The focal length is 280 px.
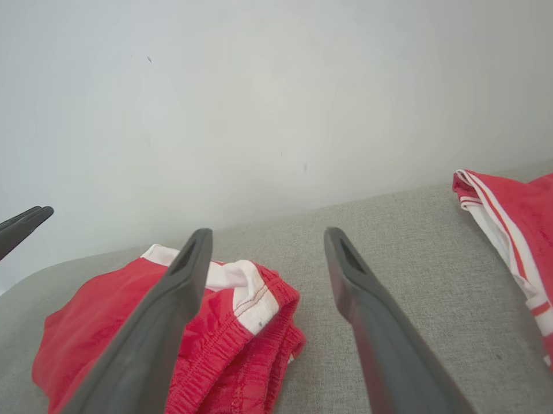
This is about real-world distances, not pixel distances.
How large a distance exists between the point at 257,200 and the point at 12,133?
50.7cm

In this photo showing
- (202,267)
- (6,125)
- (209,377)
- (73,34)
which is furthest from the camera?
(6,125)

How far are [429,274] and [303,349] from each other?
10.6 cm

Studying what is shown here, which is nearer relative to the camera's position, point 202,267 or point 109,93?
point 202,267

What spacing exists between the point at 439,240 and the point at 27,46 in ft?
2.144

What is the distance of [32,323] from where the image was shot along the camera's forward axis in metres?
0.323

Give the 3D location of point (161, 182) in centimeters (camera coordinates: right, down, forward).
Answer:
(-22.0, -4.7, 54.7)

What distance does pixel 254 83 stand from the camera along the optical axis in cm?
42.0

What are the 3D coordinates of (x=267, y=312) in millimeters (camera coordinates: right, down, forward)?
(-4, 58, 155)

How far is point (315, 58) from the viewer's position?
389 millimetres

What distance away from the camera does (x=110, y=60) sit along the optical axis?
436 mm

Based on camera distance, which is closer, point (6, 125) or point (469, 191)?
point (469, 191)

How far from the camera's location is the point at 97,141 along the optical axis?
1.709 feet

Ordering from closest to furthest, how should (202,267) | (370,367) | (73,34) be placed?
1. (370,367)
2. (202,267)
3. (73,34)

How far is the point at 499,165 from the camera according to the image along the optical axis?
0.423 m

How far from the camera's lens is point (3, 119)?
534mm

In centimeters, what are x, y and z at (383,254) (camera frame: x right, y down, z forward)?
(9.1, 4.0, 23.9)

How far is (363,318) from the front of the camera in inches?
2.90

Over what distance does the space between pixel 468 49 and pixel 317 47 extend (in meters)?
0.194

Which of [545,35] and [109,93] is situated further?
[109,93]

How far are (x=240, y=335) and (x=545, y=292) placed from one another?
16.8cm

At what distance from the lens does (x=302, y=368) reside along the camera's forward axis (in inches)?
7.01

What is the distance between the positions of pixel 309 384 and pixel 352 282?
121mm
